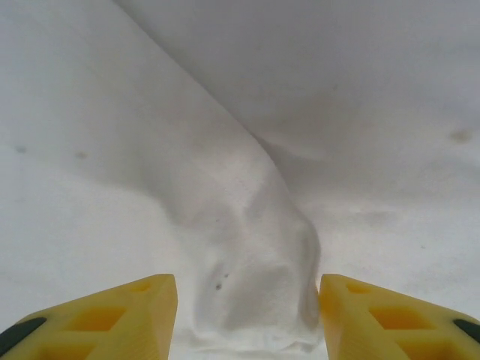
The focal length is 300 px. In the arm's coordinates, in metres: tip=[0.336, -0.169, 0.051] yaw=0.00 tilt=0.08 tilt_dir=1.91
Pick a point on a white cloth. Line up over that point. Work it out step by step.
White cloth: at (132, 180)
Spot straight below the gripper: (249, 236)
Offset right in the image ≈ -0.047 m
Offset up in the image ≈ 0.025 m
Image right, in the arm's axes = (cos(yaw), sin(yaw)) = (cos(0.00), sin(0.00)) = (1.000, 0.000)
Image up, in the arm's axes = (-sin(yaw), cos(yaw)) = (0.000, 1.000)
Move = offset right * image right + offset up * image up = -0.047 * (1.000, 0.000) + 0.025 * (0.000, 1.000) = (-0.047, 0.025) m
Target = tip + move = (0.336, -0.169) + (-0.047, 0.025) = (0.289, -0.144) m
Length of the move = sqrt((-0.047)^2 + 0.025^2) = 0.053 m
Lined up already (within 0.02 m)? 0.053 >= 0.02, so no
